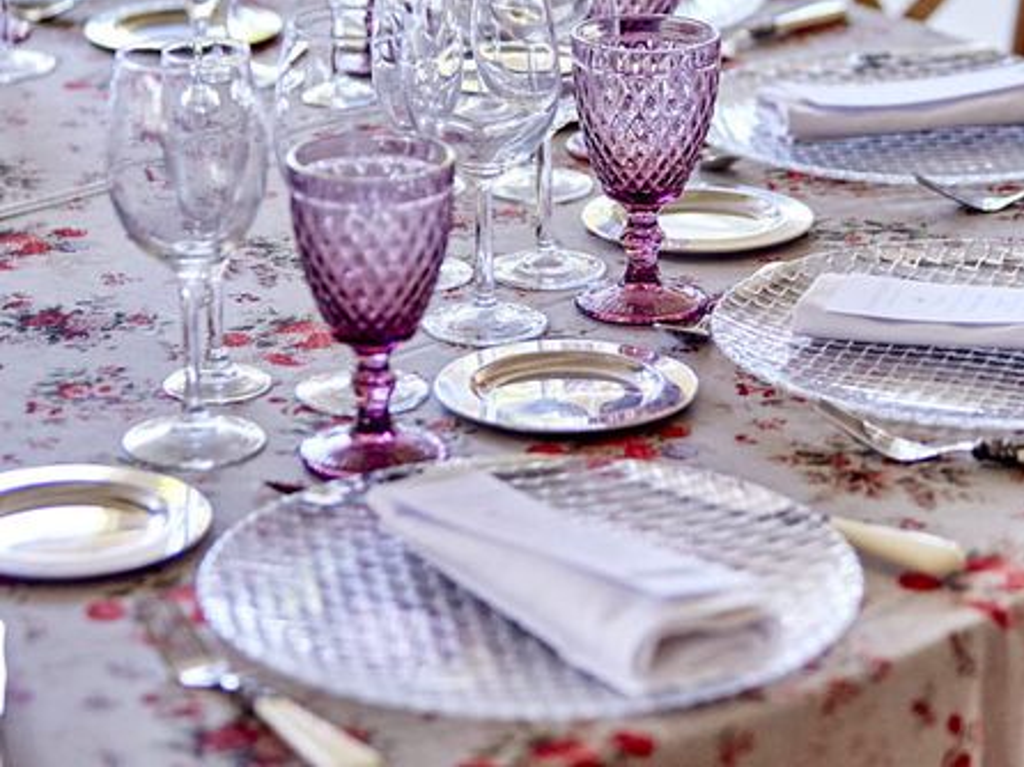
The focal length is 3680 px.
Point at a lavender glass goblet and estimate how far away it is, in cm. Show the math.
Location: (373, 274)
Opposite edges: (368, 471), (373, 136)
Apparent span = sqrt((373 - 368)**2 + (471 - 136)**2) = 335 px
True span ~ 16.3 cm
Distance = focal length * true span / apparent span = 3680 * 16.3 / 335 = 179.1 cm
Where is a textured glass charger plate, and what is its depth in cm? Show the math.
Location: (478, 655)
Opposite edges: (203, 609), (859, 568)
Apparent span = sqrt((859 - 203)**2 + (609 - 568)**2) = 657 px
True span ~ 30.3 cm
Distance = focal length * true span / apparent span = 3680 * 30.3 / 657 = 169.7 cm
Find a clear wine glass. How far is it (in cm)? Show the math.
Location: (187, 210)
Opposite edges: (182, 44), (196, 467)
Apparent span = sqrt((196 - 182)**2 + (467 - 44)**2) = 423 px
True span ~ 21.1 cm
Distance = focal length * true span / apparent span = 3680 * 21.1 / 423 = 183.6 cm
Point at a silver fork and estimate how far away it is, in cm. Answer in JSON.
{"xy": [1013, 451], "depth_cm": 185.8}
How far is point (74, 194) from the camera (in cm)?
227.9
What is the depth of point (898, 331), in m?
1.988
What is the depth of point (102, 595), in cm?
172.8
